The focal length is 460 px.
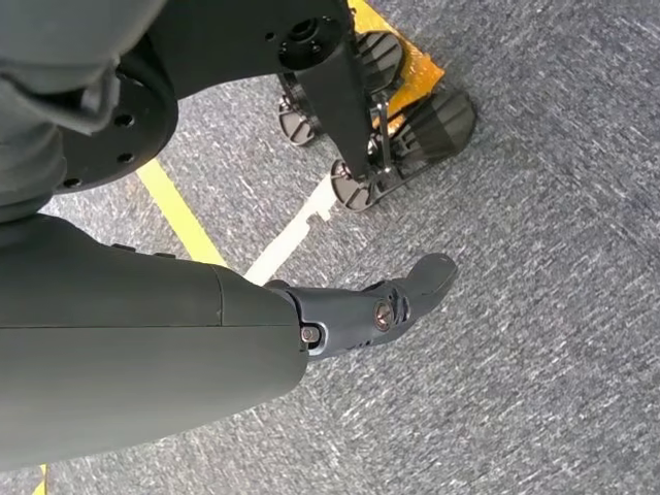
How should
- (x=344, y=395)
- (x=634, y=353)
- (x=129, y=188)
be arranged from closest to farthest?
(x=634, y=353) < (x=344, y=395) < (x=129, y=188)

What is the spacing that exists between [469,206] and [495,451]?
303mm

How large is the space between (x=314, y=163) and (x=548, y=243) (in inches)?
13.90

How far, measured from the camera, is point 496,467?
560 millimetres

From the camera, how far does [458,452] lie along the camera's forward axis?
58.5 centimetres

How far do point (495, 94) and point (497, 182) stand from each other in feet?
0.361

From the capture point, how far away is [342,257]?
68.0cm

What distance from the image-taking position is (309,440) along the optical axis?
0.701 m

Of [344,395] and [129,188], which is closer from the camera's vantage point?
[344,395]

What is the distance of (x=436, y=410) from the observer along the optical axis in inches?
23.64

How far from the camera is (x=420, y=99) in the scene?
60.2 centimetres

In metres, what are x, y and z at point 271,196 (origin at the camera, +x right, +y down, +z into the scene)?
(-0.095, -0.083, 0.751)

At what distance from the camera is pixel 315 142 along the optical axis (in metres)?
0.715

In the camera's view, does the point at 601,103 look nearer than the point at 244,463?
Yes

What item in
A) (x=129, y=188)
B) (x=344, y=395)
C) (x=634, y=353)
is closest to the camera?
(x=634, y=353)

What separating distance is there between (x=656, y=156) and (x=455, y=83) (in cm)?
24.6

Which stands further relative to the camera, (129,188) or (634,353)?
(129,188)

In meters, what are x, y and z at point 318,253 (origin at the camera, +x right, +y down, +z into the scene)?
(-0.018, 0.009, 0.703)

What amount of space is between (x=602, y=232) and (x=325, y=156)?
0.386 m

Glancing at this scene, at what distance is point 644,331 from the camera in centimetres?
48.4

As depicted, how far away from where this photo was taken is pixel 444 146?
1.943 feet

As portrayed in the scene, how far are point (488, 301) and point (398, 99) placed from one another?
0.298 meters

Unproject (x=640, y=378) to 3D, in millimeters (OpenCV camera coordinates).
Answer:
(330, 140, 485)
